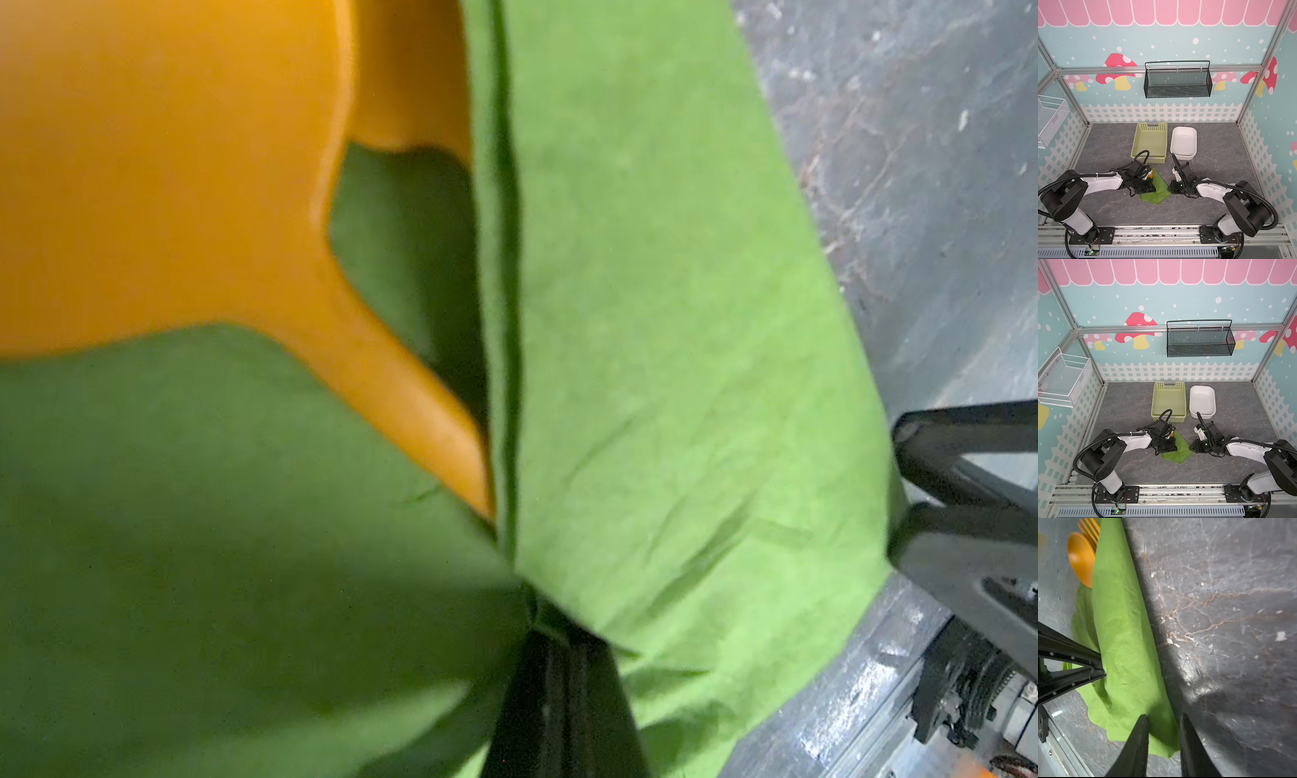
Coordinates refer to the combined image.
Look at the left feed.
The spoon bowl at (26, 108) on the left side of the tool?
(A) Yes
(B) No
A
